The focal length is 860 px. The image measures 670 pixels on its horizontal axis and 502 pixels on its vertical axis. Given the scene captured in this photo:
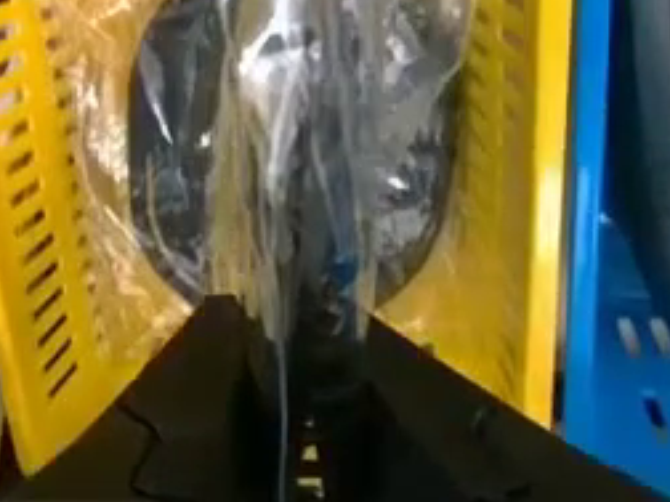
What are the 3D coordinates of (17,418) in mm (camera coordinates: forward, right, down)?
(183, -70, 37)

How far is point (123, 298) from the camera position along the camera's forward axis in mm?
208

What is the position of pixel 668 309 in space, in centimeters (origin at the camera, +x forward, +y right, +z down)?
(18.9, 6.6, 1.1)

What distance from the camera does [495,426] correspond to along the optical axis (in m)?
0.074

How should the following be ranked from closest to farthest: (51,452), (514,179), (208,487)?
(208,487) → (514,179) → (51,452)

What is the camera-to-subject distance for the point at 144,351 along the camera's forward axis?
215 mm

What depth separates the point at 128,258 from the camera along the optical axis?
20.4 cm

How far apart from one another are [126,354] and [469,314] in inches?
3.30

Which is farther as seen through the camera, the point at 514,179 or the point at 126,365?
the point at 126,365

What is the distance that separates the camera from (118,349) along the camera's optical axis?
214 millimetres

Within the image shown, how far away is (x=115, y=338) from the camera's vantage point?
212 mm

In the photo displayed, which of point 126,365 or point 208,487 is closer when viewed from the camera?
point 208,487

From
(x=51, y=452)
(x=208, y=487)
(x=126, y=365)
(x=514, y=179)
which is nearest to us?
(x=208, y=487)

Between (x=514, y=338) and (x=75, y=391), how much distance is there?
101 mm

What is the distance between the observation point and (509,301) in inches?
6.89

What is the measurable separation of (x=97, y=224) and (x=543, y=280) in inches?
3.99

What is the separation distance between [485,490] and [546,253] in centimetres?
9.9

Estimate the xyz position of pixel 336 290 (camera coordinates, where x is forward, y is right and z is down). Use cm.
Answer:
(7.9, 0.0, 0.3)

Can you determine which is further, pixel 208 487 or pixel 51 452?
pixel 51 452

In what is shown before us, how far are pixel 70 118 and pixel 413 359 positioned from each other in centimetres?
13.0

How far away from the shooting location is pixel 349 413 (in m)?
0.084

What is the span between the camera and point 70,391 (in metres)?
0.200

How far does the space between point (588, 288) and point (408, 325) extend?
5.7 centimetres
